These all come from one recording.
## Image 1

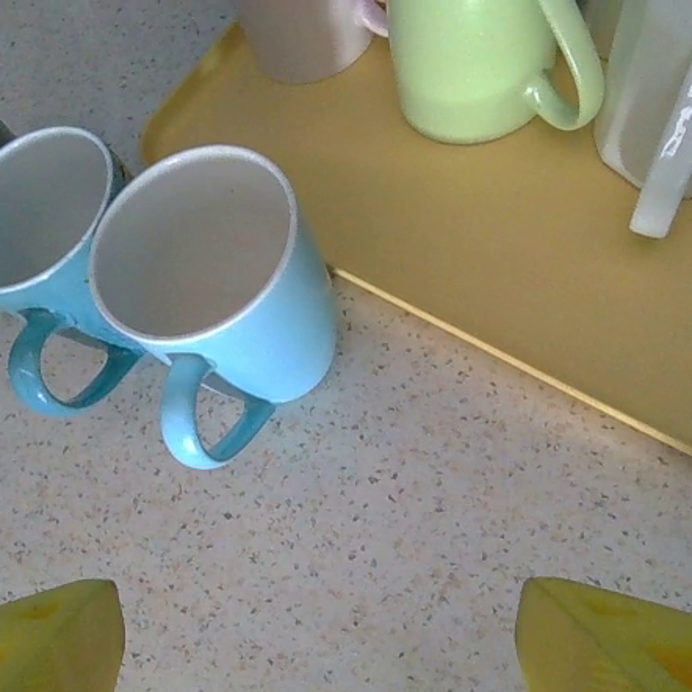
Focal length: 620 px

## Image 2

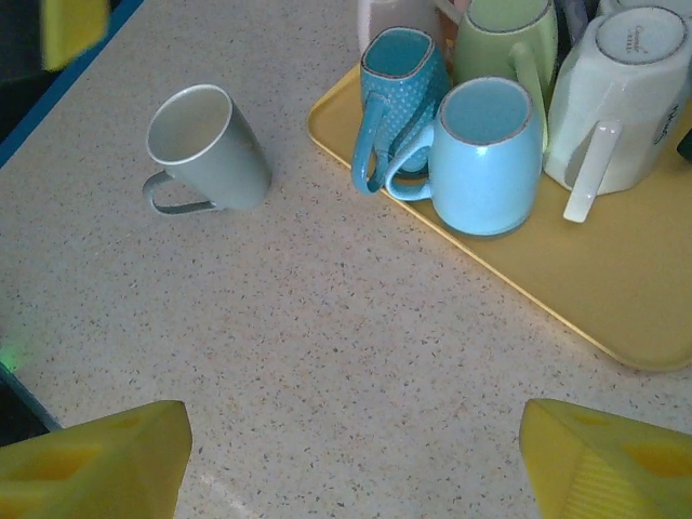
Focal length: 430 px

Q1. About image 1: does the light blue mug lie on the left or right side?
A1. left

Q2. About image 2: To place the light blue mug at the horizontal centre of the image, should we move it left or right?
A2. left

